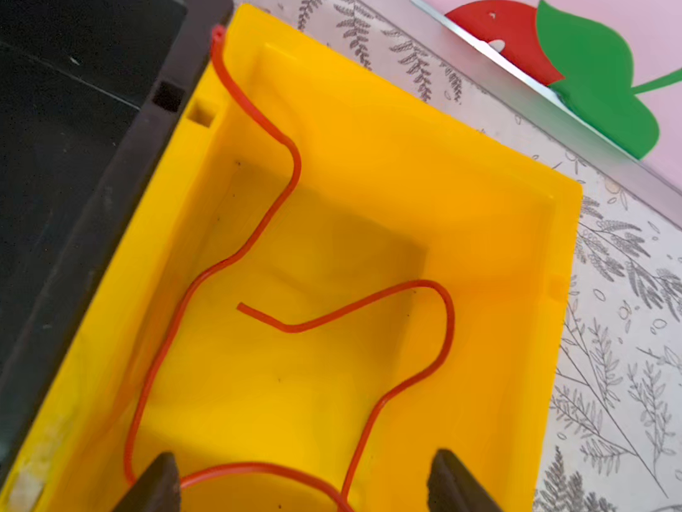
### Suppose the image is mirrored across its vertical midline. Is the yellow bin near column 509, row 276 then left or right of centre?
left

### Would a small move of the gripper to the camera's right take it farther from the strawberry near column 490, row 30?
no

